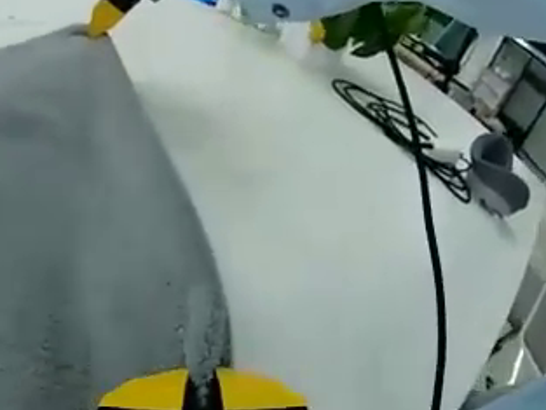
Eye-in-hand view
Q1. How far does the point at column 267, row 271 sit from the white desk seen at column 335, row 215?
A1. 0.106 metres.

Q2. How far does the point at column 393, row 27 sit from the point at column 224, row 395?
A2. 0.667 metres.

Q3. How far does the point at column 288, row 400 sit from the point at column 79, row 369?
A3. 0.076 metres.

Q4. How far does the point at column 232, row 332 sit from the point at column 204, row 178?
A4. 0.123 metres.

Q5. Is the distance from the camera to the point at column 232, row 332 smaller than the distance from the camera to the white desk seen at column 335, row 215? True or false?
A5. True.

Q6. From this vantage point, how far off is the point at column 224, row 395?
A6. 0.092 metres.

